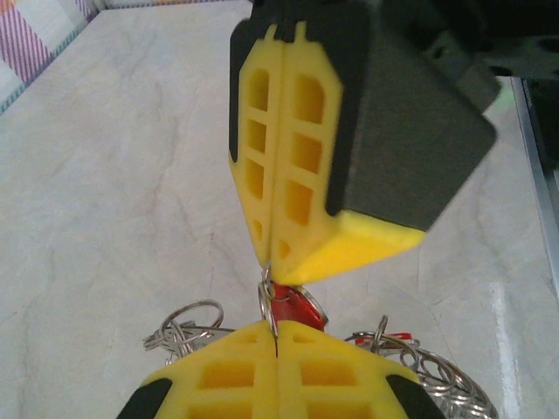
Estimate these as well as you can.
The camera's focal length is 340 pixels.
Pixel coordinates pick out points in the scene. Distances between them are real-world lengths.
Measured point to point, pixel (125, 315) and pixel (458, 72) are 307 millimeters apart.
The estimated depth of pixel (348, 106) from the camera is 61 millimeters.
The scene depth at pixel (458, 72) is 75 millimeters.
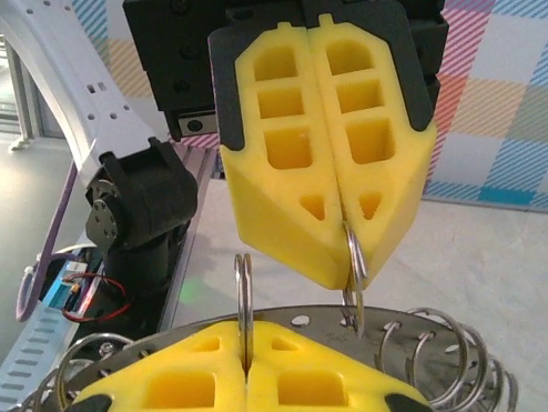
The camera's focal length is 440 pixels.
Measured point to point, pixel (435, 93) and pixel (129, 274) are 319 millimeters apart.
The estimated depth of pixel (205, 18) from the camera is 125 millimeters.
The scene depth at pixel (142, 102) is 649 millimeters.
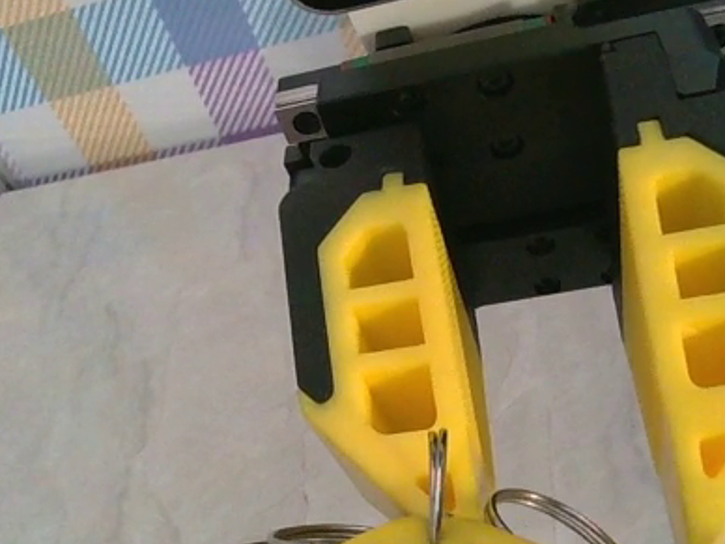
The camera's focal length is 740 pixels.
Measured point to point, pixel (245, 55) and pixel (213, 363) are 387 millimeters apart.
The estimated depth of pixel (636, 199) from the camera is 110 millimeters.
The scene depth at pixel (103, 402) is 552 millimeters.
